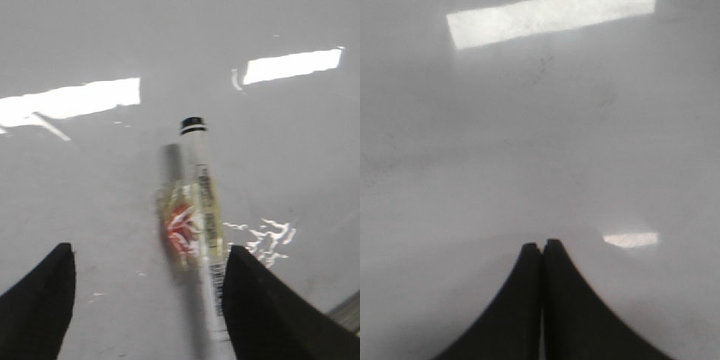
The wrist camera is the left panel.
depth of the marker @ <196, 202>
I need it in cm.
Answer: Roughly 18.9 cm from the viewpoint.
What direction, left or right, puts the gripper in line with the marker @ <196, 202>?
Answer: Hmm, right.
